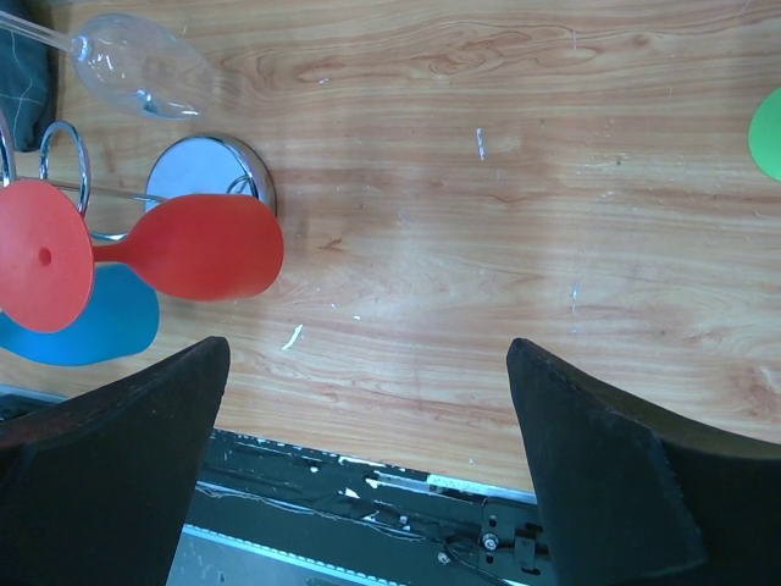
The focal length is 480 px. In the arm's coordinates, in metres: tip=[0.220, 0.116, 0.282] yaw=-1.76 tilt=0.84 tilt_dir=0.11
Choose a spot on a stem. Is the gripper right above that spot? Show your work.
Stem: at (37, 31)
Spot straight below the gripper: (477, 291)
Gap right in the picture ≈ -0.242 m
Gap up in the picture ≈ 0.165 m
Picture right, in the arm's axes = (cos(yaw), sin(yaw)) = (cos(-1.76), sin(-1.76)) = (-0.188, -0.982)
Picture up, in the arm's axes = (-sin(yaw), cos(yaw)) = (0.982, -0.188)
Move = gap right * picture right + gap up * picture up = -0.242 * (-0.188, -0.982) + 0.165 * (0.982, -0.188) = (0.208, 0.207) m
Target = tip + move = (0.220, 0.116) + (0.208, 0.207) = (0.428, 0.323) m
Distance to move = sqrt(0.208^2 + 0.207^2) = 0.293 m
Lined up (within 0.02 m)? 0.293 >= 0.02, so no
